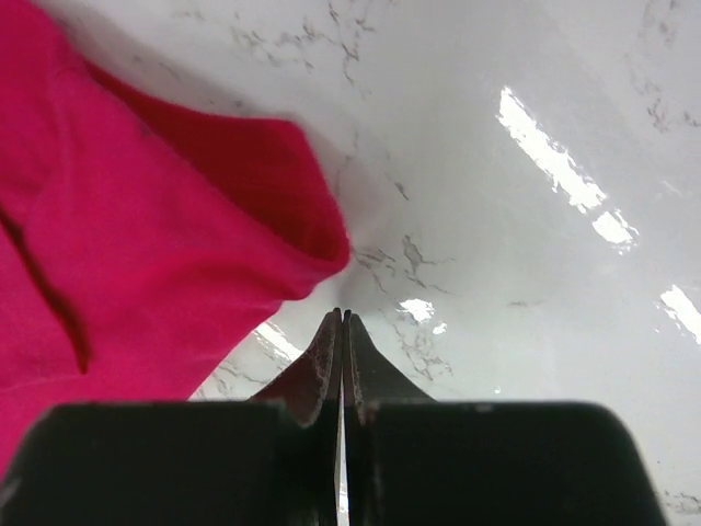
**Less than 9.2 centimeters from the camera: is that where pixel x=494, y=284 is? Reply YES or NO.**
NO.

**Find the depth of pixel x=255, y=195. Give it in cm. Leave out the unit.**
13.4

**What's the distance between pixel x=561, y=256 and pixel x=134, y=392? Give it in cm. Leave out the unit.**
17.1

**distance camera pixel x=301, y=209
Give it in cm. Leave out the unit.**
13.5

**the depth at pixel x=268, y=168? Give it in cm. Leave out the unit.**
13.1

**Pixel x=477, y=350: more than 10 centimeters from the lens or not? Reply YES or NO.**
YES.

